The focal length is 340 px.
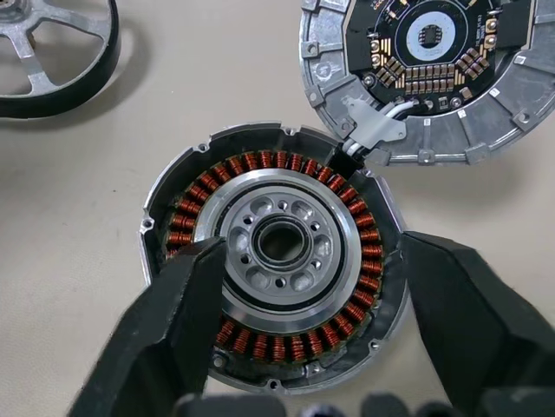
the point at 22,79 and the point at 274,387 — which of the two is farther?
the point at 22,79

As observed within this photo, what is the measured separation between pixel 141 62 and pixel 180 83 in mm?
24

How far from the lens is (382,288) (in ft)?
0.415

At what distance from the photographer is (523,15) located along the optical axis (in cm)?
11.0

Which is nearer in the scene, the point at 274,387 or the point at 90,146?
the point at 274,387

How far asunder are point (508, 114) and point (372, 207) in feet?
0.181

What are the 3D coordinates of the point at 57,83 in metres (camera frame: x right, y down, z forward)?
(-0.100, -0.056, 0.157)

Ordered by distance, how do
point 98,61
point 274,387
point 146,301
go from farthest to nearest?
point 98,61 > point 274,387 > point 146,301

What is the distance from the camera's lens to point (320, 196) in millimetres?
132

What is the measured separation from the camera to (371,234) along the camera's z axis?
130 millimetres

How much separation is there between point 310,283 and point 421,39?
9.5cm

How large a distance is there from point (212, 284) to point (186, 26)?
0.534 feet

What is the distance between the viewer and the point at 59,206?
14.1cm

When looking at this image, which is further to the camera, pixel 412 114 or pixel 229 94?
pixel 229 94

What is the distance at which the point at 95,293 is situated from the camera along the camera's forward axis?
5.14 inches

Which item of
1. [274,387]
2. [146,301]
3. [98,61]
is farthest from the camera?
[98,61]

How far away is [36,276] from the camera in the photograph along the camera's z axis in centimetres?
12.9

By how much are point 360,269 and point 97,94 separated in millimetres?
145

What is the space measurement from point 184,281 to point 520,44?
0.419ft

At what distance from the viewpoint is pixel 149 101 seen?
0.553 feet

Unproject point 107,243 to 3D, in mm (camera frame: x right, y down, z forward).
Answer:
(-68, 16, 139)

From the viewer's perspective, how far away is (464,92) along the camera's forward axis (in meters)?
0.118

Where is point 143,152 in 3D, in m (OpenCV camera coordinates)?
(-0.060, -0.024, 0.157)
